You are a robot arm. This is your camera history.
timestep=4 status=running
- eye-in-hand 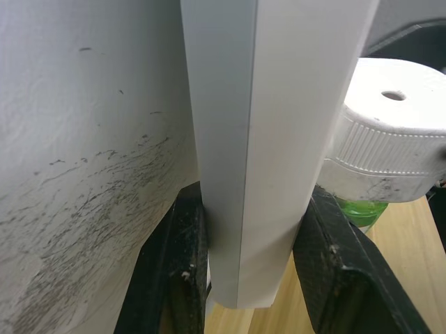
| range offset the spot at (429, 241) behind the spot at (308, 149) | 33.3 cm. |
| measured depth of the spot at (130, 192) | 9.1 cm. |
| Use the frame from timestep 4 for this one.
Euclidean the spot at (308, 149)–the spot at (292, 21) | 2.5 cm. |
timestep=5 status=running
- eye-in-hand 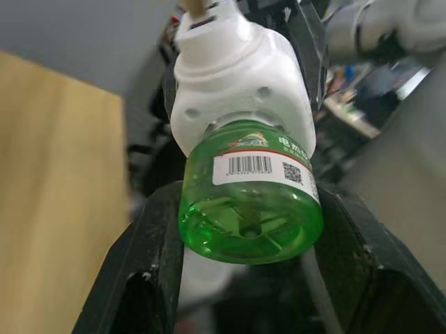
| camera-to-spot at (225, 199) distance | 6.7 cm. |
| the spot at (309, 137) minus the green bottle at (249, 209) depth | 3.5 cm. |
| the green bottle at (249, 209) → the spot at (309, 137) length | 4.9 cm. |
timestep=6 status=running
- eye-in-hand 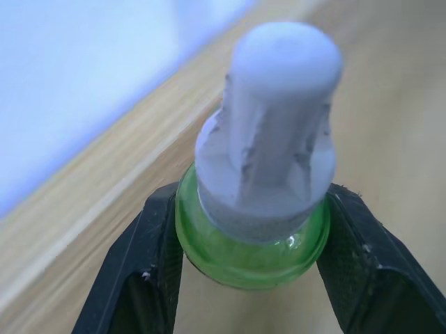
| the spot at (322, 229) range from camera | 7.2 cm. |
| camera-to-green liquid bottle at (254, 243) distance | 6.3 cm. |
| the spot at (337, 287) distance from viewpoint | 7.0 cm. |
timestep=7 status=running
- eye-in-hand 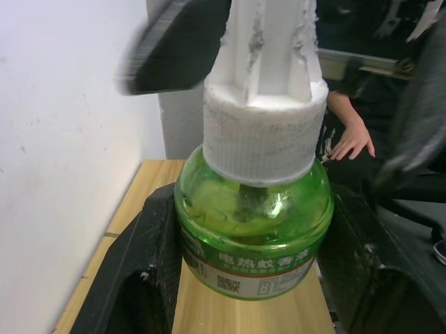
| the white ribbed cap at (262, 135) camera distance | 5.3 cm. |
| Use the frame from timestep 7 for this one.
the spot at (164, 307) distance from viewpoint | 6.0 cm. |
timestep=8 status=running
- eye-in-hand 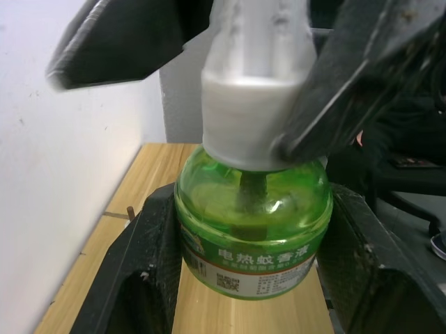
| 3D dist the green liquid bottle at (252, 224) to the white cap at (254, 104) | 2.6 cm. |
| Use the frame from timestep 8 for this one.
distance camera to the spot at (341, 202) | 7.2 cm. |
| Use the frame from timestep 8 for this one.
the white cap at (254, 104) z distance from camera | 5.5 cm. |
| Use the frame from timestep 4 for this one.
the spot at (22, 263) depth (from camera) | 6.8 cm. |
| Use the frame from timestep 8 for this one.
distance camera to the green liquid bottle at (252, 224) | 6.1 cm. |
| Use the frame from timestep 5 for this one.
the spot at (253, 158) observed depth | 7.2 cm. |
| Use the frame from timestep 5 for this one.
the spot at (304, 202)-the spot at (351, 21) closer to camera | The spot at (304, 202). |
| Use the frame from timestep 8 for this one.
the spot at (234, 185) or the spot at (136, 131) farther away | The spot at (136, 131). |
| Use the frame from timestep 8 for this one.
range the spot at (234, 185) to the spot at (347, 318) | 4.3 cm. |
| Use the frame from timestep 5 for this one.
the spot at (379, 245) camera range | 5.9 cm. |
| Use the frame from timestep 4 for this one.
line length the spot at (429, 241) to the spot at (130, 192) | 46.0 cm. |
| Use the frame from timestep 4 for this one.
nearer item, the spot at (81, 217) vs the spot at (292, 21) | The spot at (292, 21). |
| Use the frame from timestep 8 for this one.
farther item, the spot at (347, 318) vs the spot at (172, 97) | The spot at (172, 97). |
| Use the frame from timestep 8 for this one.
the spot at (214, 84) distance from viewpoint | 5.6 cm. |
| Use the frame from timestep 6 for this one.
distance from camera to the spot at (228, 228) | 6.1 cm. |
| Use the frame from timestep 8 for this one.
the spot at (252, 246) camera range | 6.1 cm. |
